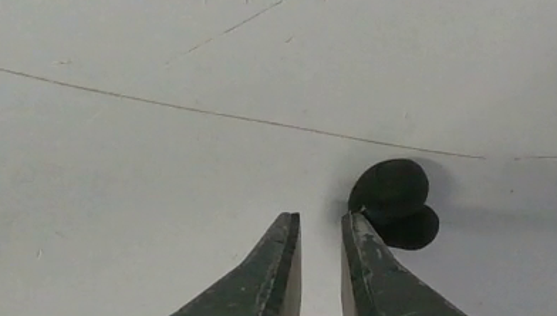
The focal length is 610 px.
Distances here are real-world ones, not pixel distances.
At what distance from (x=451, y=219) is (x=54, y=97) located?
0.109 meters

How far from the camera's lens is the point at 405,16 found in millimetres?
145

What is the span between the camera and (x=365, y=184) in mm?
159

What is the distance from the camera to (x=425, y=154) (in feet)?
0.530

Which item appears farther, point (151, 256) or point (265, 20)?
point (151, 256)

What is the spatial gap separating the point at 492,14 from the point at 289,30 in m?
0.051

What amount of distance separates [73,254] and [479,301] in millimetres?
119

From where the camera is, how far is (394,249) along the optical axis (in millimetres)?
172

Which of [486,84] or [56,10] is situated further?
[486,84]

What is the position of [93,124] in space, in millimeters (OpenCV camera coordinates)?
(-43, -8, 146)

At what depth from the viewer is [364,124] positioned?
156 mm

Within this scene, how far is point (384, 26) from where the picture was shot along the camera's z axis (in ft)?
0.478

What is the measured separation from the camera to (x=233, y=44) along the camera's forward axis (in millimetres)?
143

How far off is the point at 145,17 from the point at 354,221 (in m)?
0.065

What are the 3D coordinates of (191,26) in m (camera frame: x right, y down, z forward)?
(-0.019, -0.030, 0.140)

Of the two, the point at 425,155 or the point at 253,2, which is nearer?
the point at 253,2

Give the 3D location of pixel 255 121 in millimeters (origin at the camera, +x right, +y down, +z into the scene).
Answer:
(-5, -9, 151)

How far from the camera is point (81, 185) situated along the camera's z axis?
5.98 inches

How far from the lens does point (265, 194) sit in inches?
6.29

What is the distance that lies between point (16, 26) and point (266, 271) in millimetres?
78

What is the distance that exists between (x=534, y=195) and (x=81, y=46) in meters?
0.128
